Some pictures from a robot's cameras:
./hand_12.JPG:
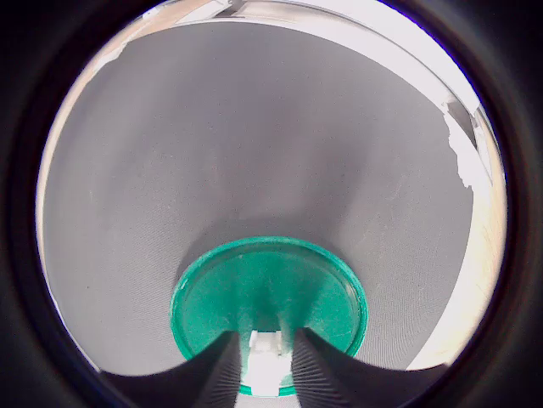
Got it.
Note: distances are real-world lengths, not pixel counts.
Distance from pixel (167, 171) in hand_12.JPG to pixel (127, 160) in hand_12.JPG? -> 2.8 cm.
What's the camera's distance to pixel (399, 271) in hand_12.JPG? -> 9.2 cm.
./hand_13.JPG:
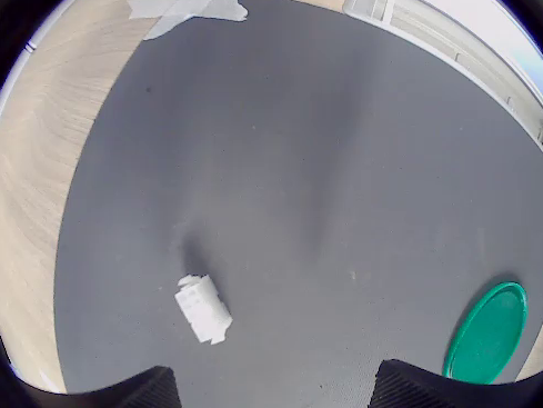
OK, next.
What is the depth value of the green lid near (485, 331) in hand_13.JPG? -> 12.8 cm.
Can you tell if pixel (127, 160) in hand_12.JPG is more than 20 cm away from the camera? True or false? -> False.
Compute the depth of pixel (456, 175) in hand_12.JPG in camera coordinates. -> 9.6 cm.
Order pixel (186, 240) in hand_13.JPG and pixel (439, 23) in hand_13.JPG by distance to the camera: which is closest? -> Pixel (186, 240) in hand_13.JPG.
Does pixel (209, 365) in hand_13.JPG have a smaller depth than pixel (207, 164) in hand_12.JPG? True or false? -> False.
